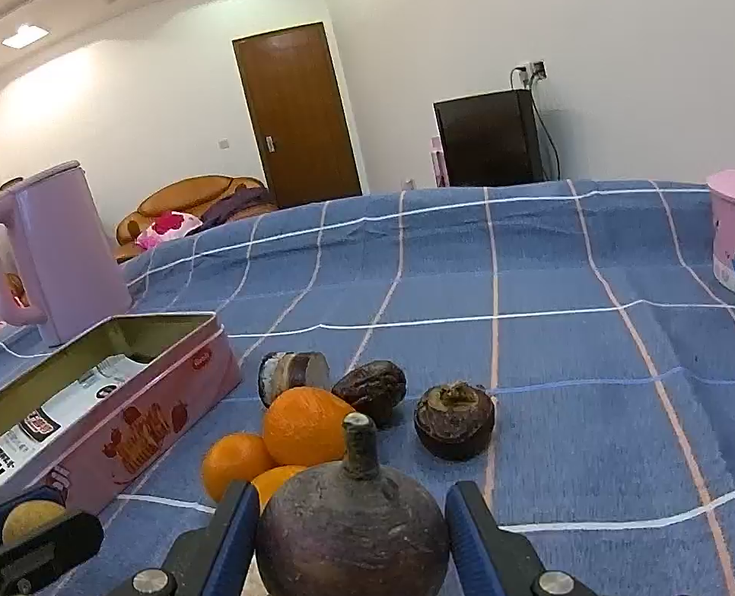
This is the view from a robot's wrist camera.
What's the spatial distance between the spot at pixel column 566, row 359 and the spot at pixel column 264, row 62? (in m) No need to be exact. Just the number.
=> 4.5
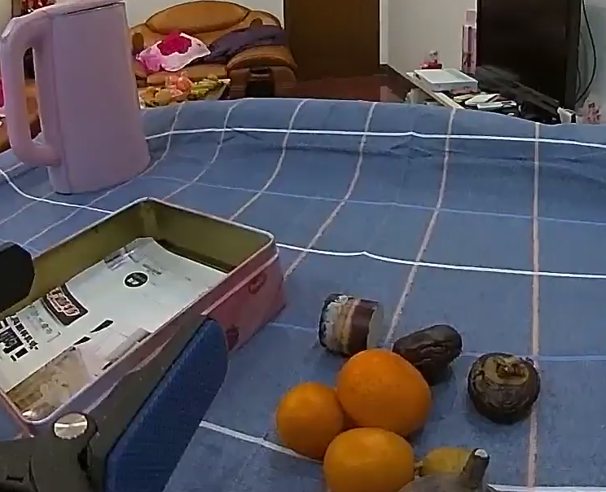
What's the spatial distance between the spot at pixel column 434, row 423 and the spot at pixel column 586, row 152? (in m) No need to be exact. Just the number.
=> 0.3
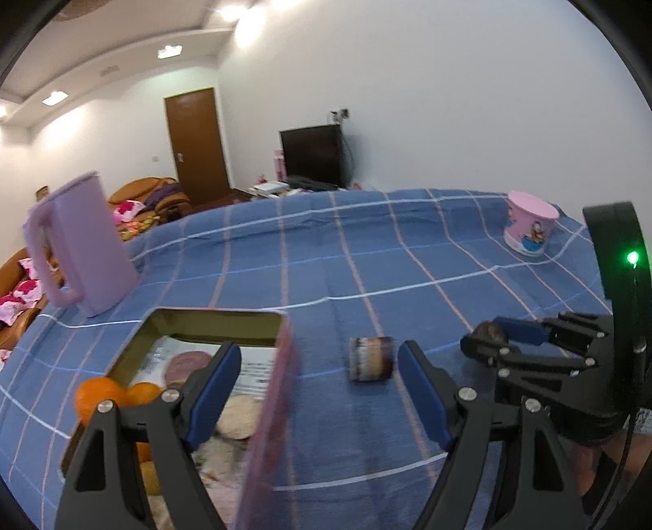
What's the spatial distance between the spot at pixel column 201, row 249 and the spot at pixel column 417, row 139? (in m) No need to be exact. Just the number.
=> 1.2
